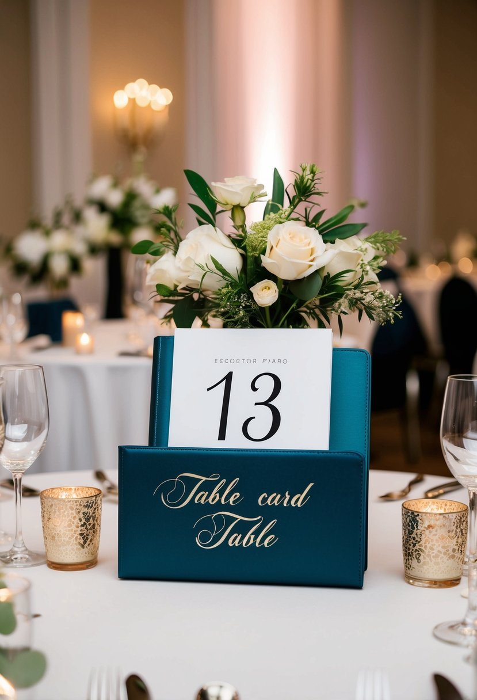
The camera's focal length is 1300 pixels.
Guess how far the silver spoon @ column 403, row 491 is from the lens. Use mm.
1313
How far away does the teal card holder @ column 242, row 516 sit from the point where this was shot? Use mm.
1069
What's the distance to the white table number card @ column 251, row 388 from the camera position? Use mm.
1121
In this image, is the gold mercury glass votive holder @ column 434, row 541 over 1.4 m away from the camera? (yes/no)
no
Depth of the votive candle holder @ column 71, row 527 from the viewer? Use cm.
108.8
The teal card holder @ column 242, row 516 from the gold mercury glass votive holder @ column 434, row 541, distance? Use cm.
15.8
